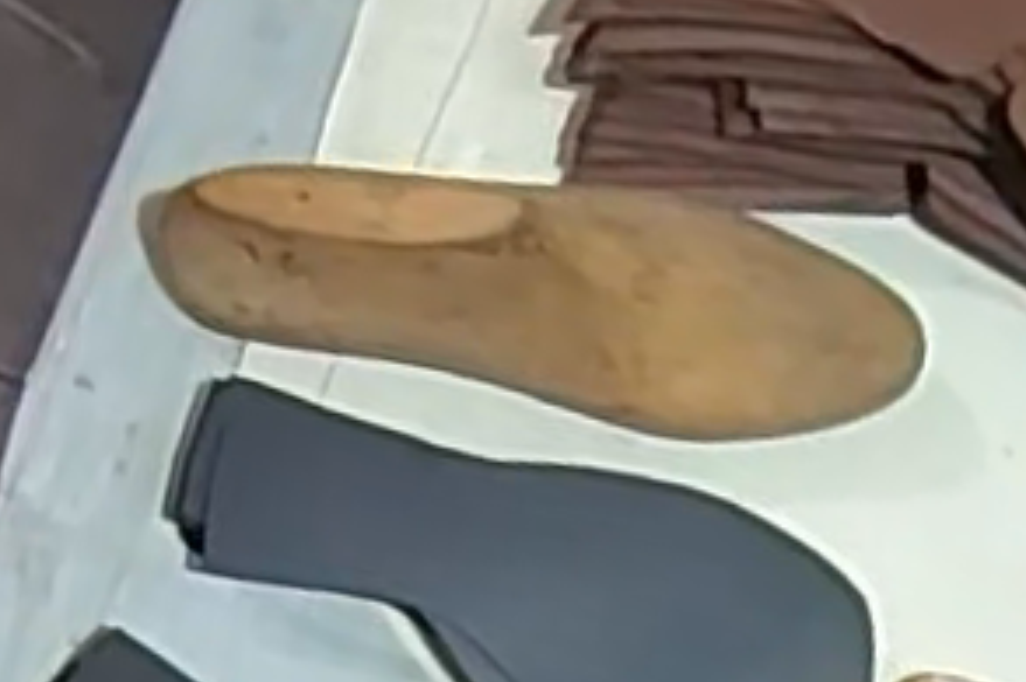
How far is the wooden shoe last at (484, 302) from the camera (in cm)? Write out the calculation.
Endpoints: (147, 199), (918, 375)
Actual size ≈ 24.7 cm
Size in pixels = sqrt((918 - 147)^2 + (375 - 199)^2) = 791 px
Focal length ≈ 2160 px
Depth = focal length * actual size / size in pixels = 2160 * 24.7 / 791 = 67.4 cm
